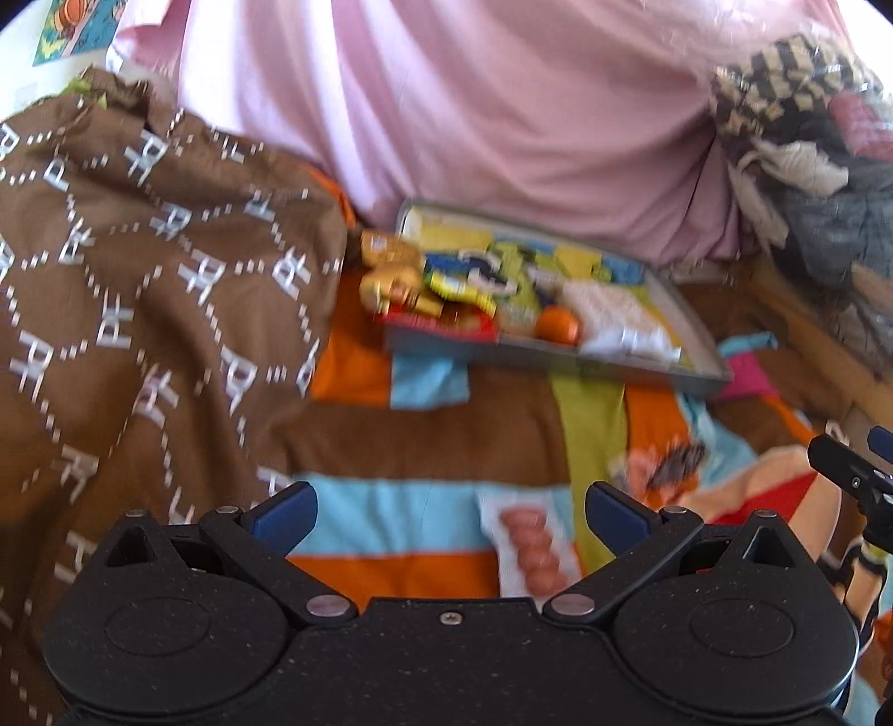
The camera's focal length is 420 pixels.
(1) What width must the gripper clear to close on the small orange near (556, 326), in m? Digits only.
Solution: 0.035
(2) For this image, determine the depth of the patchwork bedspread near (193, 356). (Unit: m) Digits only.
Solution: 0.193
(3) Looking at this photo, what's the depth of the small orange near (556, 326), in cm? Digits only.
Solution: 31.8
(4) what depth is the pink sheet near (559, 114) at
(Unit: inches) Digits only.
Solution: 17.5
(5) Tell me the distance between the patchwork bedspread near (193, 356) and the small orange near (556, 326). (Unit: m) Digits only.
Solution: 0.255
